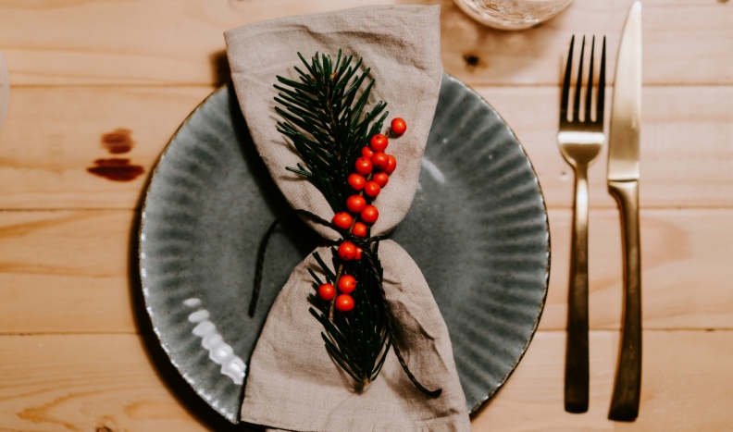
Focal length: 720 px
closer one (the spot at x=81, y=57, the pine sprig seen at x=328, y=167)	the pine sprig seen at x=328, y=167
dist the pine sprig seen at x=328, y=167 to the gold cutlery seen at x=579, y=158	15 cm
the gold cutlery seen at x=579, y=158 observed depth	42 cm
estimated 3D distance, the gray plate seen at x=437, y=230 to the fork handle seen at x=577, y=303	9 cm
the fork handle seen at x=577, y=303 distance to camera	41 cm
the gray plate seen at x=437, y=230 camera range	41 cm
